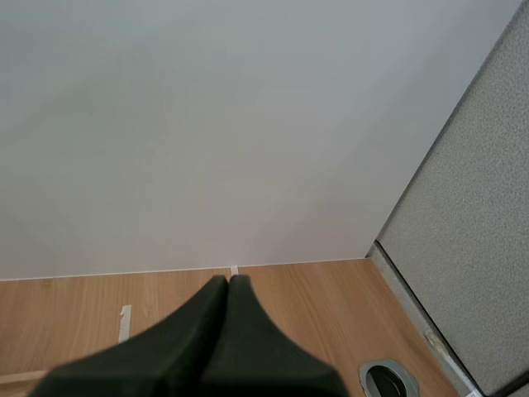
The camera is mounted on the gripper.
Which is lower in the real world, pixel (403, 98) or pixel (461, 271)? The one that's lower is pixel (461, 271).
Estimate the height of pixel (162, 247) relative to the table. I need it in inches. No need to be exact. Pixel (162, 247) is 2 inches above the table.
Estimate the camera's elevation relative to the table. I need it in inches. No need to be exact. The lens's height over the table is 17 inches.
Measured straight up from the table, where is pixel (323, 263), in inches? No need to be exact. Pixel (323, 263) is 0 inches above the table.
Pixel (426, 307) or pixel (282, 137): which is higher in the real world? The one that's higher is pixel (282, 137).
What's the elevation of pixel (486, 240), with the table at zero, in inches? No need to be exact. Pixel (486, 240) is 8 inches above the table.
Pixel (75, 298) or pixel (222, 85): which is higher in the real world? Of pixel (75, 298) and pixel (222, 85), pixel (222, 85) is higher.
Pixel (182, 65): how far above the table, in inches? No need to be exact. Relative to the table, the height of pixel (182, 65) is 13 inches.
